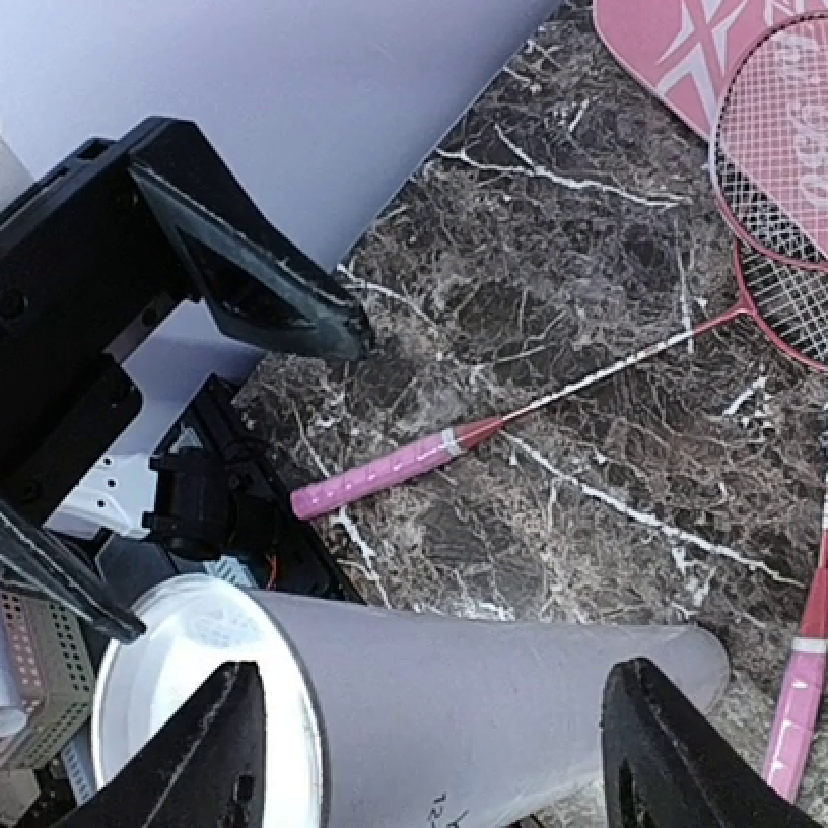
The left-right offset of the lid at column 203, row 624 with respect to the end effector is 4 centimetres to the left.
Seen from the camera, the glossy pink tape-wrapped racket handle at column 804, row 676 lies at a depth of 34 centimetres.
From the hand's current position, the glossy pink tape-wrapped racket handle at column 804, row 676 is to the right.
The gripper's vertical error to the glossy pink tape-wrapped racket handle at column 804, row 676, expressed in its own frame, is 24 centimetres down.
